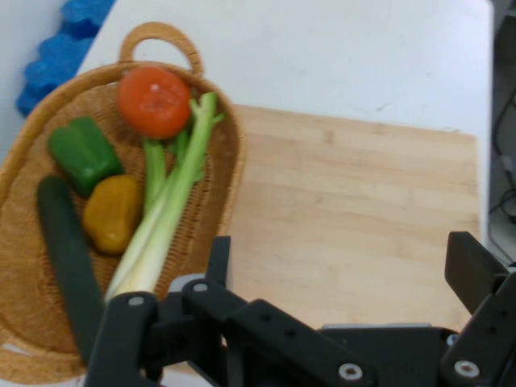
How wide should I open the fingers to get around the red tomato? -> 3.4 inches
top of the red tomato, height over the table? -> 4.6 inches
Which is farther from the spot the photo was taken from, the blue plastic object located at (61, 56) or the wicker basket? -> the blue plastic object
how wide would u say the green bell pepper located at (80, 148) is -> 2.3 inches
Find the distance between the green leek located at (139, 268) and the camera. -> 19.7 inches
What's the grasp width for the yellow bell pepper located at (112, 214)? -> 2.3 inches
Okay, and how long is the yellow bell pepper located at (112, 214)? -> 3.5 inches
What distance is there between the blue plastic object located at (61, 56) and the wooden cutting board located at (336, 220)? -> 22.1 inches
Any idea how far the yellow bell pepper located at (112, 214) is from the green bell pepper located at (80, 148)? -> 3.6 inches
